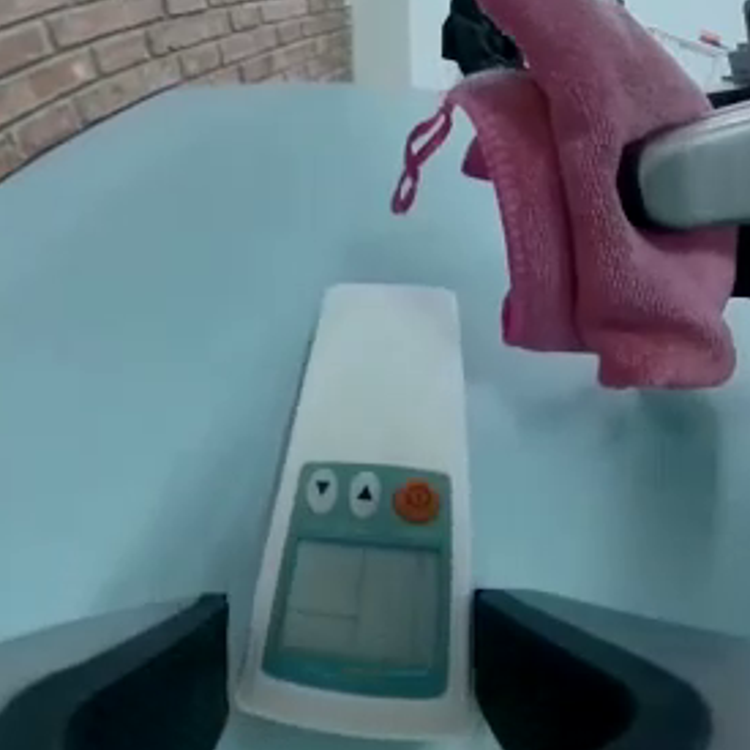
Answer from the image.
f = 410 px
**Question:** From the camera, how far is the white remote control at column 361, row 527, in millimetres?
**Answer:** 116 millimetres

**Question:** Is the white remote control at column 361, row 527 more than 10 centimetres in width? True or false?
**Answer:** false

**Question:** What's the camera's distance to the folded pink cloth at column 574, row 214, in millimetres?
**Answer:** 92 millimetres

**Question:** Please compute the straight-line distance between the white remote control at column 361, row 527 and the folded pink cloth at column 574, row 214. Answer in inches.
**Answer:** 4.0 inches

